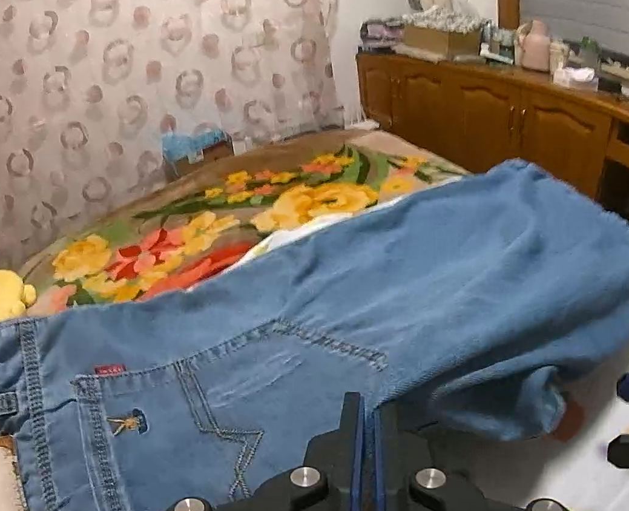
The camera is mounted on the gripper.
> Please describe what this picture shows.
A black gripper is positioned at a blue denim garment spread out before a bed with a floral cover, with wooden cabinets holding assorted items in the background.
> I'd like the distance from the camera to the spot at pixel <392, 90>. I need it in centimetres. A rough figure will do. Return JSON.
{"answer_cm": 176}
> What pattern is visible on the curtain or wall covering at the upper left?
It has a repeating pattern of rings and round spots on a pale pinkish background.
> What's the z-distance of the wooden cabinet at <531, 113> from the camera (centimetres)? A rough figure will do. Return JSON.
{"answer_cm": 111}
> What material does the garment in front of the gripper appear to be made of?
Blue denim
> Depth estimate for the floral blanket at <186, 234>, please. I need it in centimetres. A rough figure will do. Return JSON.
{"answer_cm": 95}
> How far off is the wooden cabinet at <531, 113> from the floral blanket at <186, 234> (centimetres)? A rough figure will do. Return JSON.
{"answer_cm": 119}
